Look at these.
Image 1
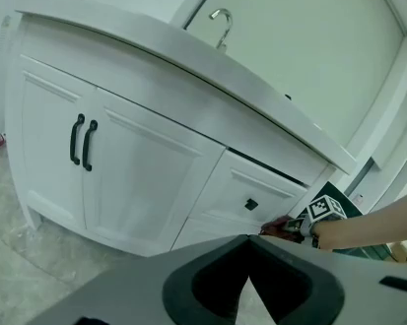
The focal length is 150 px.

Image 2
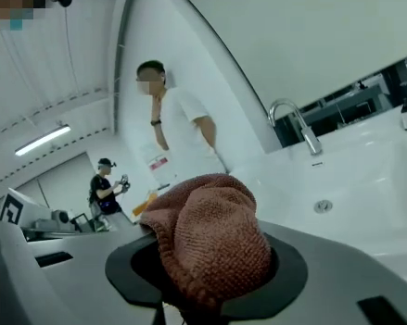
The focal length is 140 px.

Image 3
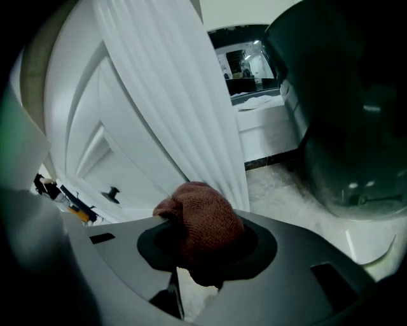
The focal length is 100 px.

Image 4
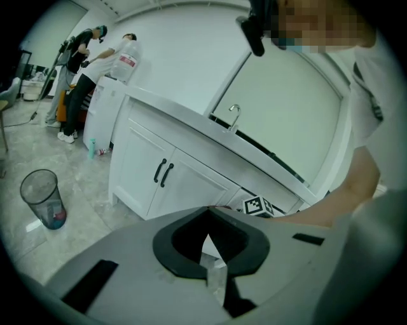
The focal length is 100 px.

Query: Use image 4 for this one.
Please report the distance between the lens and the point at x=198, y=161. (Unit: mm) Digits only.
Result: 358
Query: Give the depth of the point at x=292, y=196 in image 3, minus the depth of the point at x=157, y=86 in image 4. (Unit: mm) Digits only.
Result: -296
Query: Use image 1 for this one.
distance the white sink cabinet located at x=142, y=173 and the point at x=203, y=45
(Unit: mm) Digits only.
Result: 286
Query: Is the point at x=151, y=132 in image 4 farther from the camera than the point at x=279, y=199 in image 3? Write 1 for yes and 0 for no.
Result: 0
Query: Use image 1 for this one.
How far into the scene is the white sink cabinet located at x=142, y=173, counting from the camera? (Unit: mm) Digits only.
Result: 349
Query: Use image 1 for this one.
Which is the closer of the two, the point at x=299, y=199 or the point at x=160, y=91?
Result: point at x=160, y=91
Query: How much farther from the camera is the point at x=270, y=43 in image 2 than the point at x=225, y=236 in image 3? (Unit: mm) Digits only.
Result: 478
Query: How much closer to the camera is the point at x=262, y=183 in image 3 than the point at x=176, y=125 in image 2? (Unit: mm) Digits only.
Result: 300
